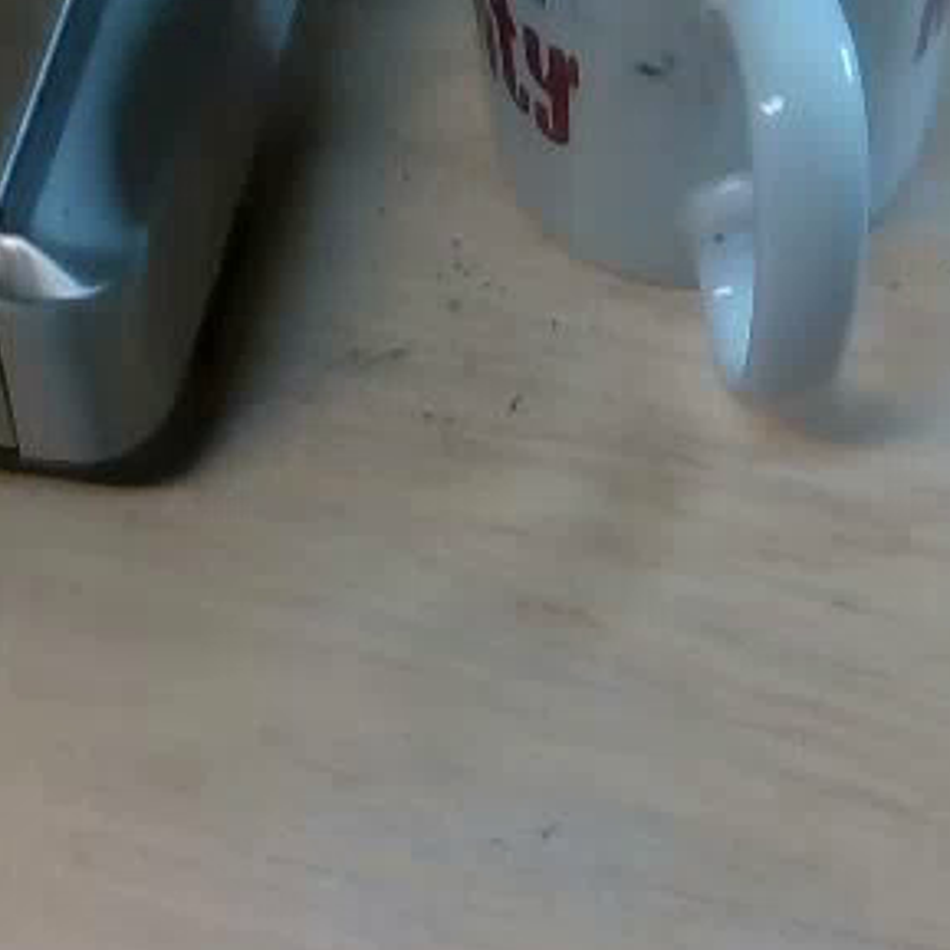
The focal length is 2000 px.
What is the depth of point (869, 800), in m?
0.321
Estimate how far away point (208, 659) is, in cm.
34.9
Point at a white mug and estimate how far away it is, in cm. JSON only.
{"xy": [711, 18], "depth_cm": 29.7}
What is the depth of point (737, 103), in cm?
31.5
